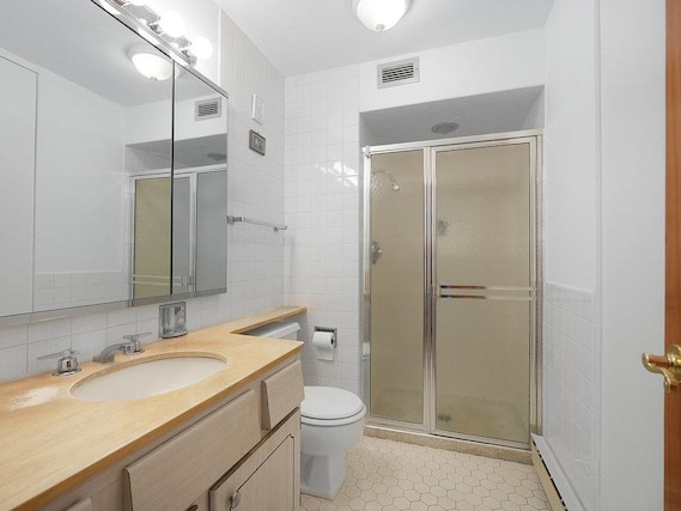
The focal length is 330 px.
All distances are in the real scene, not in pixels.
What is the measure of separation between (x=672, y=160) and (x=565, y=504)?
4.77 ft

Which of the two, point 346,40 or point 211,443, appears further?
point 346,40

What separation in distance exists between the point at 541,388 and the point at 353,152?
185cm

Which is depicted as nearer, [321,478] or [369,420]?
[321,478]

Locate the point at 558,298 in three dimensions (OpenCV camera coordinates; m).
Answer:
(1.08, 0.21, 1.64)

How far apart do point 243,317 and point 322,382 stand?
790 millimetres

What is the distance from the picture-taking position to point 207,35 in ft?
5.45

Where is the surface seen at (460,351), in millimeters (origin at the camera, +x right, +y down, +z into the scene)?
(750, 602, 2065)

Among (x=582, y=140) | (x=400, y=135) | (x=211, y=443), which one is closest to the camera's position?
(x=211, y=443)

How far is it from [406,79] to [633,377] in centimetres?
196

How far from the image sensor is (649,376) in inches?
41.7

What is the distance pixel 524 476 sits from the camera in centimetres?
175

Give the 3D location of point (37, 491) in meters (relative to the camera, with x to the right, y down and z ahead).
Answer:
(-0.43, 0.33, 0.45)

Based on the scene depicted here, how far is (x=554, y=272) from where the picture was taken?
170cm

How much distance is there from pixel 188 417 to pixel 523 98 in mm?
2462

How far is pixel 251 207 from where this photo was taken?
2012mm

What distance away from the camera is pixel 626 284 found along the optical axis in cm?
110

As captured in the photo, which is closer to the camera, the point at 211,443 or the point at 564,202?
the point at 211,443

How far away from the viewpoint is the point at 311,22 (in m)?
1.85

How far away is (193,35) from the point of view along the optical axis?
157 centimetres

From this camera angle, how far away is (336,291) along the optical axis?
226 cm

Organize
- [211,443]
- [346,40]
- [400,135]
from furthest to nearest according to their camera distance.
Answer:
[400,135] > [346,40] > [211,443]

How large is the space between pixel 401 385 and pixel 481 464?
0.60 metres
